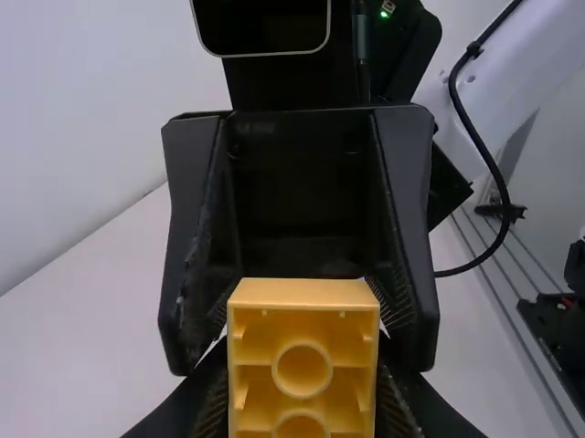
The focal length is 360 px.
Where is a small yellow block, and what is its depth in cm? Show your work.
Location: (303, 335)
Endpoints: (228, 358), (377, 358)
Size in pixels = 377 - 228 = 149 px
Real size ≈ 3.0 cm
Distance from the camera = focal length × real size / size in pixels = 360 × 3.0 / 149 = 7.2 cm
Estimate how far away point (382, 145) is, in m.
0.11
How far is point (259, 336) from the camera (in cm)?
7.5
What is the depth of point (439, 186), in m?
0.23
